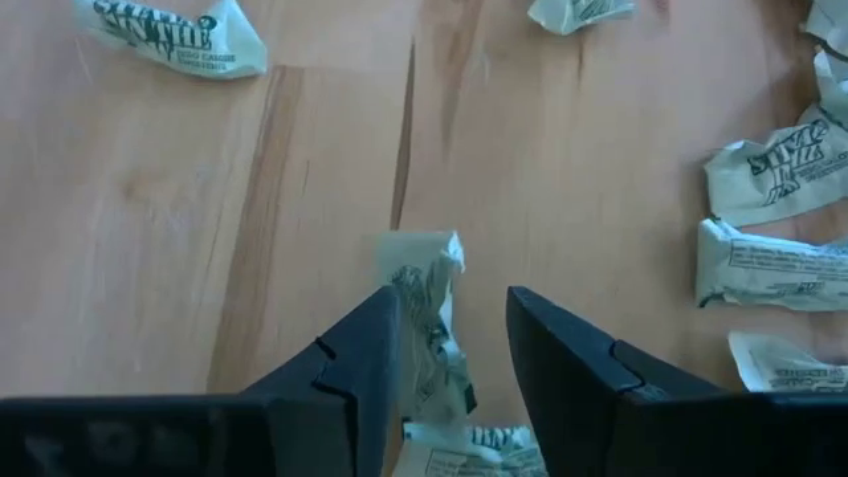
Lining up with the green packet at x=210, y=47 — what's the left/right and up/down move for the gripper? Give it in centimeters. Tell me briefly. About 7.5cm left and 6.4cm up.
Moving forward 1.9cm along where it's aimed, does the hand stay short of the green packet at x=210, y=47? yes
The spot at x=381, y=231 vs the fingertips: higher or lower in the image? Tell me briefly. The spot at x=381, y=231 is higher in the image.
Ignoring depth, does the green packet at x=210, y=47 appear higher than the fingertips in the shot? Yes.
